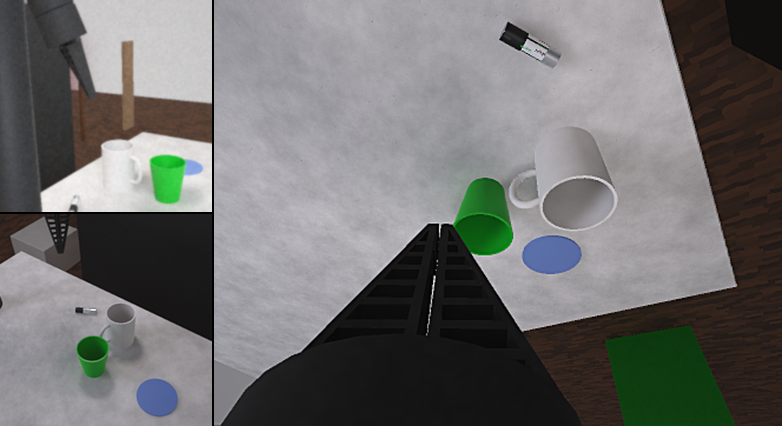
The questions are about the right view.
1. Pick whichever of the coaster at (551, 255) and the battery at (530, 44) is closer to the fingertips. Return JSON.
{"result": "battery"}
2. The gripper tips — how far from the mug at (573, 195), in cm? Return JSON.
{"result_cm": 28.4}
3. What is the fingertip distance to the cup at (484, 227), in cm? Return JSON.
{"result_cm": 29.8}
